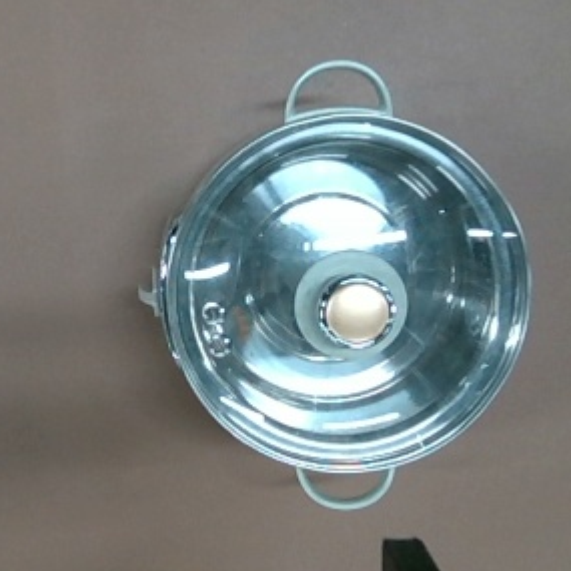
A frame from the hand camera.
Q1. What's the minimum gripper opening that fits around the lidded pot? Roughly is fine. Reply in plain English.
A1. I'd estimate 10 inches.

